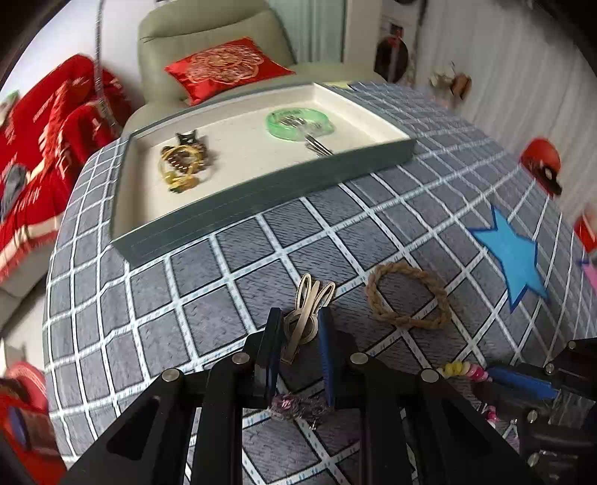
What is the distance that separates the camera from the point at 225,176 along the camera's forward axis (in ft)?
0.640

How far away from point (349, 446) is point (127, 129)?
30.95 inches

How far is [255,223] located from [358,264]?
0.080 meters

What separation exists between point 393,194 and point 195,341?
0.193m

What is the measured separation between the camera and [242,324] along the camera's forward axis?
0.127 m

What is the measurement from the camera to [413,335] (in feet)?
0.405

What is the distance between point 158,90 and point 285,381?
3.798 feet

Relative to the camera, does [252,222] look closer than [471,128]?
Yes

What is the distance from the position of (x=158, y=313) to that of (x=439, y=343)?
18.3 centimetres

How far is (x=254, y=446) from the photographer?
8.9 centimetres

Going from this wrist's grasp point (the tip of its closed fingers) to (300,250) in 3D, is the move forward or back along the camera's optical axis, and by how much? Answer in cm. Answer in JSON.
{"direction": "forward", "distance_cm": 2.5}

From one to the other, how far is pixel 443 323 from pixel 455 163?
0.226 meters

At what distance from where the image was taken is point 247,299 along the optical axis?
13.6cm

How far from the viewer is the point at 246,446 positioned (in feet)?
0.291

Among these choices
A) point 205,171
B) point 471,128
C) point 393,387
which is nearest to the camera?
point 393,387

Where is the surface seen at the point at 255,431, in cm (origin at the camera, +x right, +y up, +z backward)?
(-2.4, -9.3, -9.4)

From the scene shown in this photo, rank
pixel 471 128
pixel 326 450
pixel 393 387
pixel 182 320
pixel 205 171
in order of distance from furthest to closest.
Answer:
pixel 471 128 > pixel 205 171 > pixel 182 320 > pixel 326 450 > pixel 393 387

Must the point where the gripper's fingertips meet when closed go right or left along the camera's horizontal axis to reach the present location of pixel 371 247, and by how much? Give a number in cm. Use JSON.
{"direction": "right", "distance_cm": 5.0}

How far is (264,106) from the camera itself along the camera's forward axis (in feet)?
0.942

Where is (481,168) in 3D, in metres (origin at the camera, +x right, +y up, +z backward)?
(0.257, 0.123, -0.236)

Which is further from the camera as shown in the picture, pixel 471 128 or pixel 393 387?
pixel 471 128

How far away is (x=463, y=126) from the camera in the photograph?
1.054 feet

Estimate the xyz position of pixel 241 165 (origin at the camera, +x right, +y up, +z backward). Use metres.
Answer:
(-0.057, 0.085, -0.203)

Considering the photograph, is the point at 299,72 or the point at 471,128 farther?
the point at 299,72

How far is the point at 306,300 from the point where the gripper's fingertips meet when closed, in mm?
9

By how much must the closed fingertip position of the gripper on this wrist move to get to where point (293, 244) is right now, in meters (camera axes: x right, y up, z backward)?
(-0.005, 0.042, -0.028)

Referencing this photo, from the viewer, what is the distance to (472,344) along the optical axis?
0.382 ft
